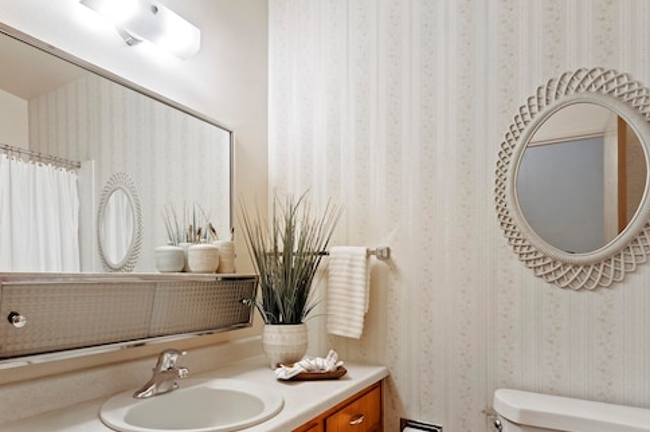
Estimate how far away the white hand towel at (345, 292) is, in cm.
173.5
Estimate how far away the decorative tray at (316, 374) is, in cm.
150.2
